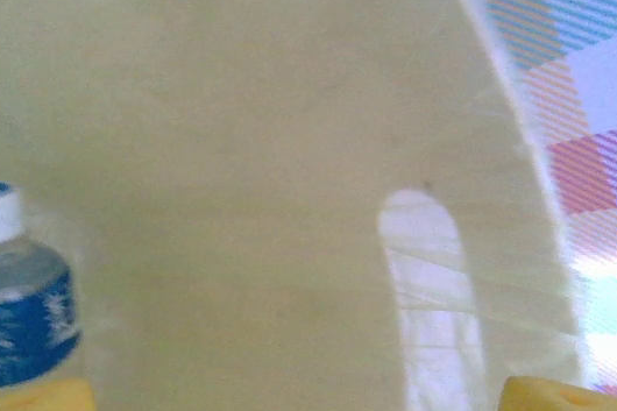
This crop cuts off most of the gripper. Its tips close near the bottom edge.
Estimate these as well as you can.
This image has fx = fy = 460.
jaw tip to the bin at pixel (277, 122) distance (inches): 3.4
